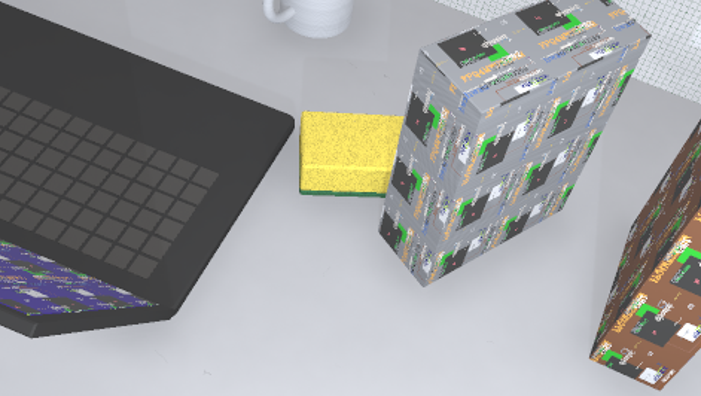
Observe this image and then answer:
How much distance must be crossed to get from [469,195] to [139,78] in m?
0.33

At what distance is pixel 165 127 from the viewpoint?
0.71m

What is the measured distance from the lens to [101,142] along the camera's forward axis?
2.285ft

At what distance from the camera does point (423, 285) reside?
0.66 metres

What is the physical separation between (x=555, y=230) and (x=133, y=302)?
1.154 feet

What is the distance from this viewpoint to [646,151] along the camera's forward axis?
77.7 centimetres

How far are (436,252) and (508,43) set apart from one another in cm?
16.6

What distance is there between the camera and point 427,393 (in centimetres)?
60.4

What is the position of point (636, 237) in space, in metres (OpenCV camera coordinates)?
(0.232, 0.032, 0.664)

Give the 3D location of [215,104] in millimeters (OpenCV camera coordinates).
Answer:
(-116, -80, 736)

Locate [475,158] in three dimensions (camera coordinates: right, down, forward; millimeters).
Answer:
(81, -25, 540)

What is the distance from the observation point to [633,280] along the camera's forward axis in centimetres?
59.1

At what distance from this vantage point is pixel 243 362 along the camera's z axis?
1.985 feet

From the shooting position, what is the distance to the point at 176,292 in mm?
621

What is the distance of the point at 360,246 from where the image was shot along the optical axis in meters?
0.68
